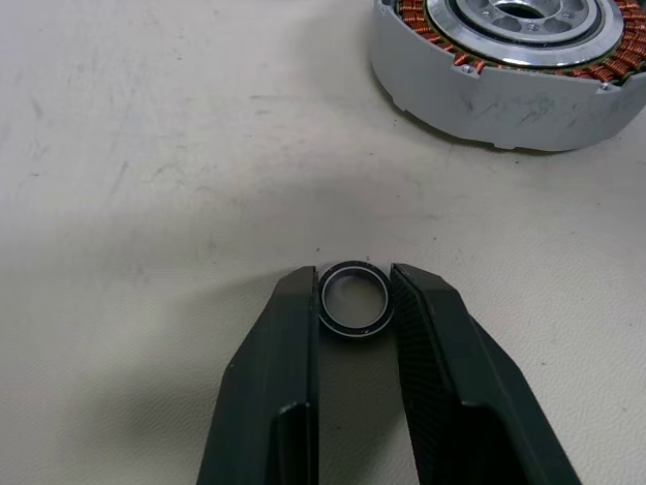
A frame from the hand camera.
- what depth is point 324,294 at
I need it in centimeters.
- 9.9 cm.
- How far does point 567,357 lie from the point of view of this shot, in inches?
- 3.7 in.
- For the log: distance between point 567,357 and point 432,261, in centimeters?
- 3.8 cm.
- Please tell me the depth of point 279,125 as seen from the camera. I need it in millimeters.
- 134 mm.
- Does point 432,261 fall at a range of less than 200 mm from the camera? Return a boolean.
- True
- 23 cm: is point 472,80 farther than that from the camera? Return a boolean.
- False
